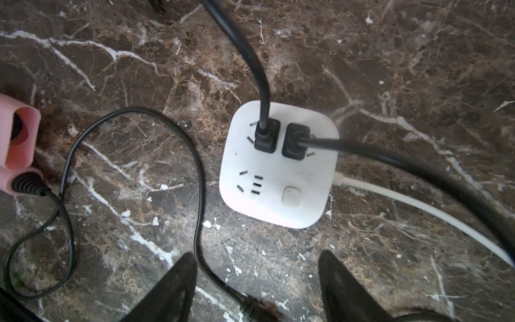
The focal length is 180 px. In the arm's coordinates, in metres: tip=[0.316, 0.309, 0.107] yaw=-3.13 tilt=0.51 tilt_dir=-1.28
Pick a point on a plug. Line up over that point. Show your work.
Plug: at (297, 132)
Where the gripper would land: (268, 223)
Error right in the image ≈ 0.025 m
Error up in the image ≈ 0.074 m
Image right, in the arm's axes = (cos(yaw), sin(yaw)) = (cos(-3.13), sin(-3.13)) = (-1.000, -0.012)
Image up, in the arm's axes = (-sin(yaw), cos(yaw)) = (0.012, -1.000)
Move = error right × image right + error up × image up = 0.025 × (-1.000, -0.012) + 0.074 × (0.012, -1.000) = (-0.024, -0.074) m
Goal = tip + move = (0.316, 0.309) + (-0.024, -0.074) = (0.292, 0.235) m
Distance to move = √((-0.024)² + (-0.074)²) = 0.078 m
Lined up to begin with (within 0.02 m)? 0.078 ≥ 0.02, so no
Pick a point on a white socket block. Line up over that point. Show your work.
White socket block: at (274, 188)
Where the gripper would land: (268, 223)
Error right in the image ≈ 0.005 m
Error up in the image ≈ 0.029 m
Image right, in the arm's axes = (cos(yaw), sin(yaw)) = (cos(-3.13), sin(-3.13)) = (-1.000, -0.012)
Image up, in the arm's axes = (-sin(yaw), cos(yaw)) = (0.012, -1.000)
Move = error right × image right + error up × image up = 0.005 × (-1.000, -0.012) + 0.029 × (0.012, -1.000) = (-0.005, -0.029) m
Goal = tip + move = (0.316, 0.309) + (-0.005, -0.029) = (0.311, 0.280) m
Distance to move = √((-0.005)² + (-0.029)²) = 0.029 m
Lined up to begin with (within 0.02 m)? 0.029 ≥ 0.02, so no
